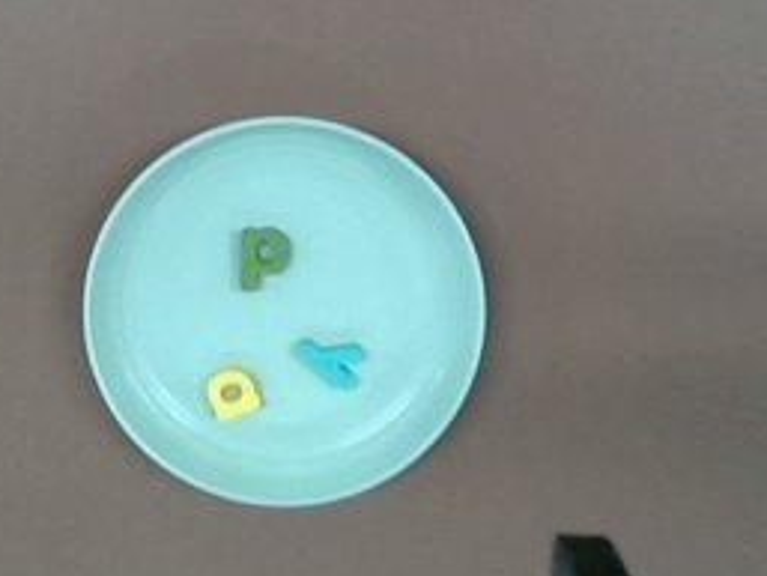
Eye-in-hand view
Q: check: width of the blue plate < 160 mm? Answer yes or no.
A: No
